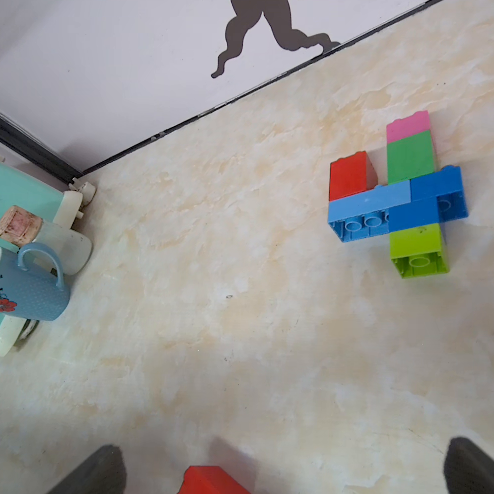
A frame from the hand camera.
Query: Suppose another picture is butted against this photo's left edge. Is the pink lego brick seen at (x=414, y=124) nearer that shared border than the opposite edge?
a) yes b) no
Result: b
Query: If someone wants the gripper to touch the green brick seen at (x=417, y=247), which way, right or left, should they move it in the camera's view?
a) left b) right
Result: b
